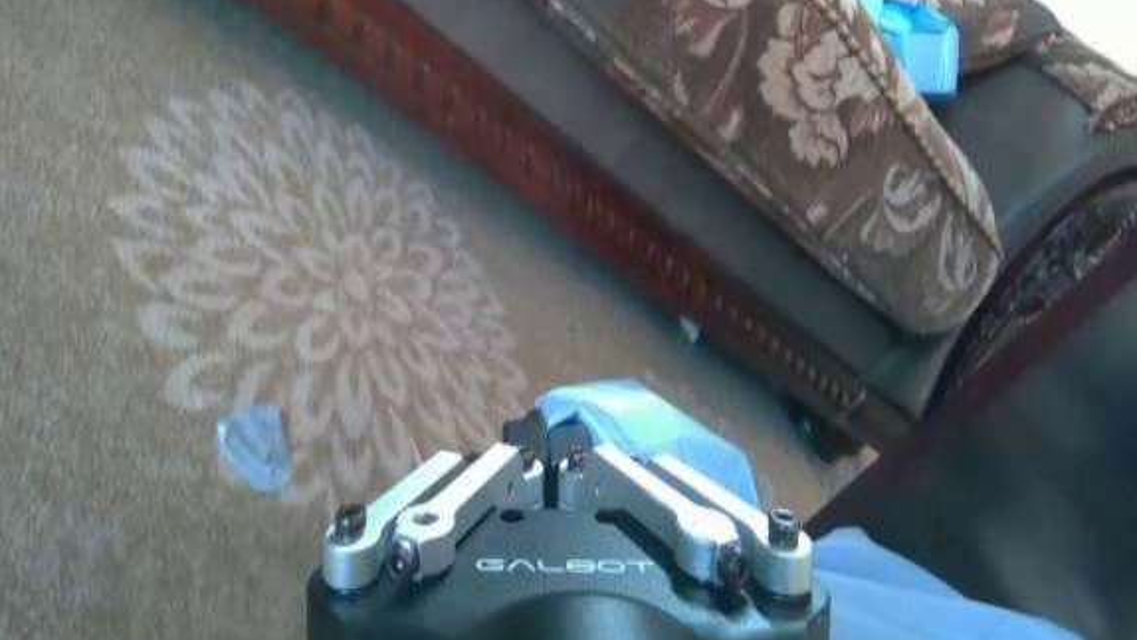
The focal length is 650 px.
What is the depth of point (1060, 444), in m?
0.559
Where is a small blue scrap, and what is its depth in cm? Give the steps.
Location: (250, 432)
Edges: (220, 457), (286, 444)
Apparent size = sqrt((286 - 220)^2 + (457 - 444)^2) = 67 px
Actual size: about 4.8 cm
Depth = focal length * actual size / apparent size = 650 * 4.8 / 67 = 46.6 cm
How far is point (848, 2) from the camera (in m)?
0.765
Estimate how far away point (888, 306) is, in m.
0.962
